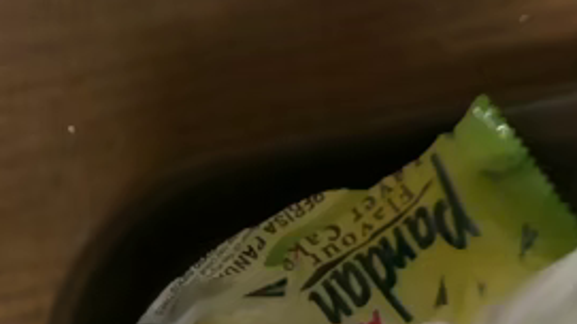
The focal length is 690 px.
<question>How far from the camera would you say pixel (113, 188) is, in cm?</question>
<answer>17.5cm, roughly.</answer>
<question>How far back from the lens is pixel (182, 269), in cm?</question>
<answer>Roughly 16.8cm from the viewpoint.</answer>
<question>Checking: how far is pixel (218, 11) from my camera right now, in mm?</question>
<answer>Close to 182mm.</answer>
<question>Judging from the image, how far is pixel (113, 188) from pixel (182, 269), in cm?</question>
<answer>About 2.6cm apart.</answer>
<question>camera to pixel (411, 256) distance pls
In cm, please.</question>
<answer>The camera is 14.5cm from pixel (411, 256).</answer>
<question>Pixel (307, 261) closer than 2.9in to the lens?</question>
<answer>No.</answer>
